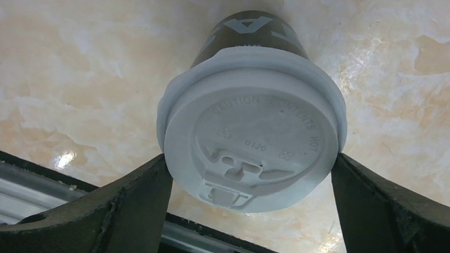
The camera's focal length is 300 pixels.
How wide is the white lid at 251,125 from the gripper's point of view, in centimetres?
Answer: 8.0 centimetres
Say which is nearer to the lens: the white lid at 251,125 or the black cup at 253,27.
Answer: The white lid
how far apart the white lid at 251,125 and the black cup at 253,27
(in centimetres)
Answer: 6.9 centimetres
